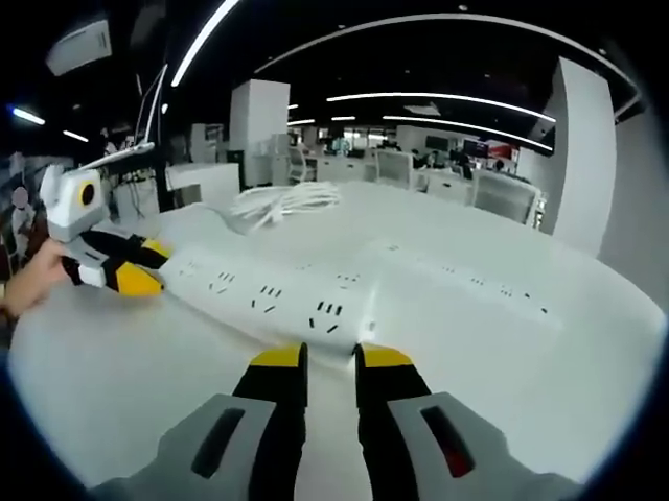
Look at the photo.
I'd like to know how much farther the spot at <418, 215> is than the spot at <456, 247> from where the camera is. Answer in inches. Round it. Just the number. 6
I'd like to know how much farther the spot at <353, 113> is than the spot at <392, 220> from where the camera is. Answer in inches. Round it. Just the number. 161
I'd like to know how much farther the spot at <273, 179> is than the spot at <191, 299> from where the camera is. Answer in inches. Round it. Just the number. 137
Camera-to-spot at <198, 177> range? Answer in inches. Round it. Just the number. 64
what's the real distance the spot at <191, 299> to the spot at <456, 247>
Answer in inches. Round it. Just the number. 14
